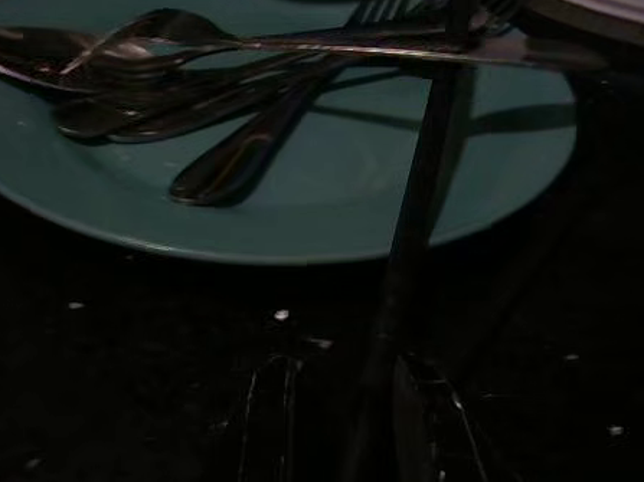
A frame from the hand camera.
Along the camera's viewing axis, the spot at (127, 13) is 0.224 metres out.
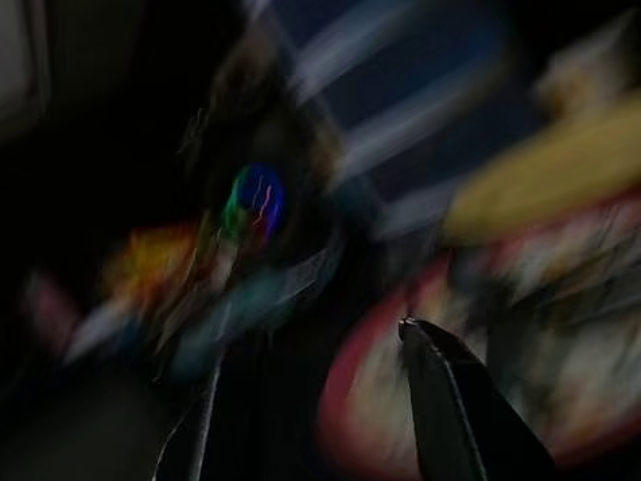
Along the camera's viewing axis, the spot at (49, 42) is 1.051 metres out.
